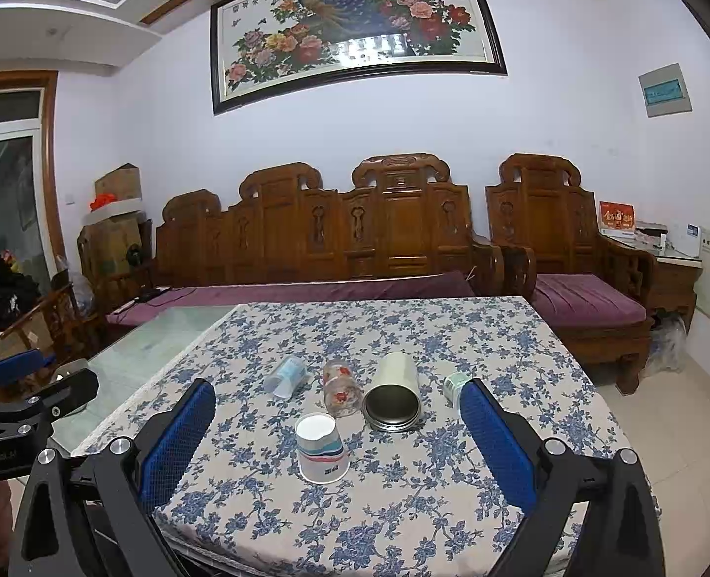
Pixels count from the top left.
Prompt: Out of the point at <554, 145> and the point at <420, 476>, which is closer in?
Response: The point at <420, 476> is closer.

Prompt: What's the z-distance of the point at <251, 307> from the camera?
Response: The point at <251, 307> sits about 1.02m away.

Prompt: Which is closest to the camera between the point at <162, 445> and the point at <432, 55>?
Response: Closer: the point at <162, 445>

Prompt: Of the point at <477, 252> and the point at <367, 281>, which one is farther from the camera?
Response: Farther: the point at <367, 281>

Prompt: Q: distance between the point at <420, 476> and the point at <477, 252>?
Response: Straight line: 1.10m.

